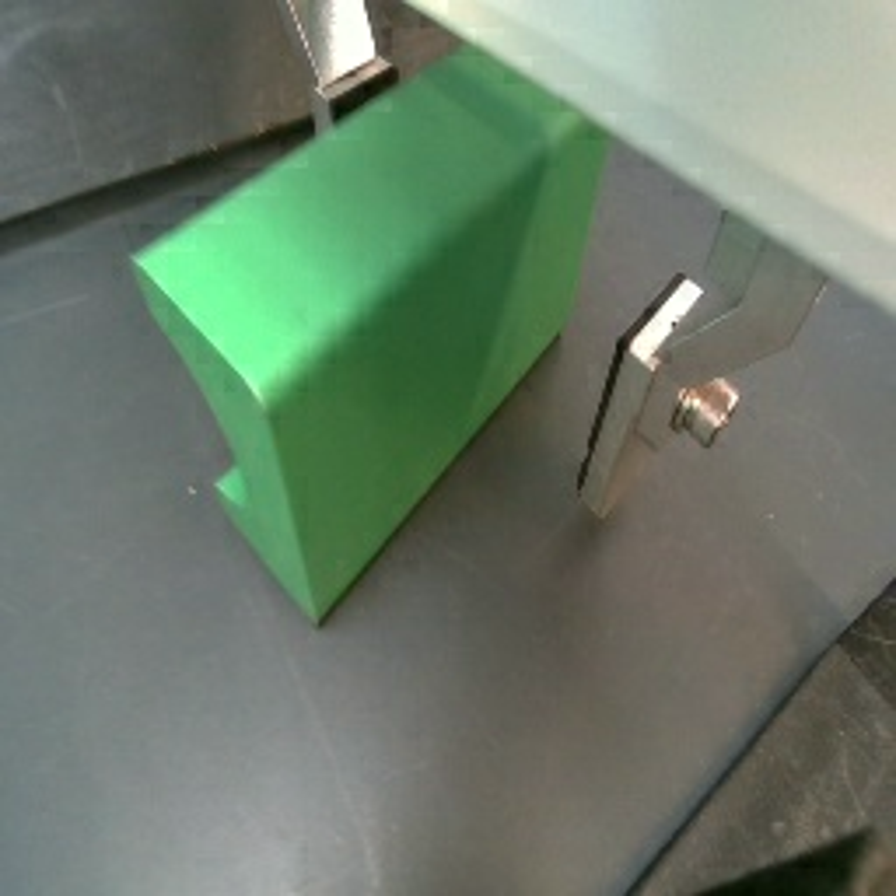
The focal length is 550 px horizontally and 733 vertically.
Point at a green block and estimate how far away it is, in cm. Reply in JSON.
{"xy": [351, 316], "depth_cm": 8.6}
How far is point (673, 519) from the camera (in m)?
0.140
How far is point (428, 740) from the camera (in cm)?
11.3
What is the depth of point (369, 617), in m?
0.125
